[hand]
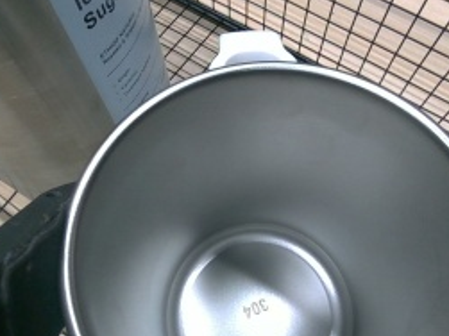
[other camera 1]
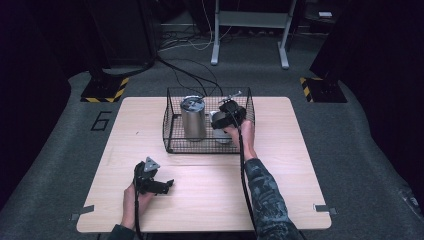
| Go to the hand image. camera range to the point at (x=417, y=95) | 22.5 cm |
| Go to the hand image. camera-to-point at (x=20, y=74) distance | 9.6 cm |
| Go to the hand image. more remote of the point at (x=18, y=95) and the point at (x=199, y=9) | the point at (x=199, y=9) |
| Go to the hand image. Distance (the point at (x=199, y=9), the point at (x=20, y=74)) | 17.8 cm |
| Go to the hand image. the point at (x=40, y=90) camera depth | 10.3 cm |
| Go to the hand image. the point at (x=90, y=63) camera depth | 10.7 cm |
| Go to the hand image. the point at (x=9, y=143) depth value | 11.9 cm |
